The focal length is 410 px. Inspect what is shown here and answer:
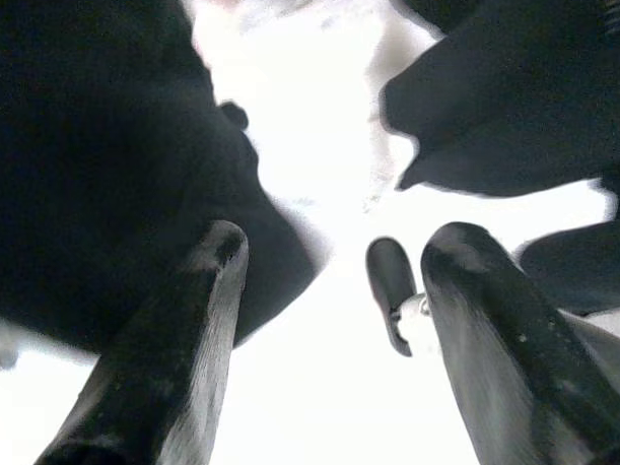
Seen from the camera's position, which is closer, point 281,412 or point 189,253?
point 189,253

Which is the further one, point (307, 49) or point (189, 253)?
point (307, 49)

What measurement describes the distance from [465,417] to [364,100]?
0.613m

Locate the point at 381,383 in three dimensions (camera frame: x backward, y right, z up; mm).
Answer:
(-624, 108, -231)

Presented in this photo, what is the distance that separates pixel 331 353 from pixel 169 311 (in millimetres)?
592

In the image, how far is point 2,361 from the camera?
2.079ft

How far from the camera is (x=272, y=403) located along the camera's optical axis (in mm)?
630

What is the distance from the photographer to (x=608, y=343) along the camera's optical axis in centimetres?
6.2

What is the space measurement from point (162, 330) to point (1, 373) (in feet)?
2.513

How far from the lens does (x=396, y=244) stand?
2.041 feet

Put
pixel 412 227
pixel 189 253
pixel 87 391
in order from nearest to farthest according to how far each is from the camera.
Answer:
pixel 87 391 → pixel 189 253 → pixel 412 227

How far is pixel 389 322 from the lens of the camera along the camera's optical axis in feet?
2.012

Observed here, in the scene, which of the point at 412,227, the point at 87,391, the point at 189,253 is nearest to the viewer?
the point at 87,391

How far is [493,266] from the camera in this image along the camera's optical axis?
0.074 meters

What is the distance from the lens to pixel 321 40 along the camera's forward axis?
2.132ft

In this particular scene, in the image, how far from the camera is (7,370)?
63.1cm

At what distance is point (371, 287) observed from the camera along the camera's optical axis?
62.4 centimetres

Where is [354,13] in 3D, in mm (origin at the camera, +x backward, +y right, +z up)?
(-650, 71, 351)

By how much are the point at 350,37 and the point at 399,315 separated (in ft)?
1.445

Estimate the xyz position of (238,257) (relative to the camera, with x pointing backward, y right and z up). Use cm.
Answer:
(-8.9, -1.6, -0.6)

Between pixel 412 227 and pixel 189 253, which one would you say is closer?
pixel 189 253

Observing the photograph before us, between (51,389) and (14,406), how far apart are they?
6.9cm

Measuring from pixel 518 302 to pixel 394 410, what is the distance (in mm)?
626
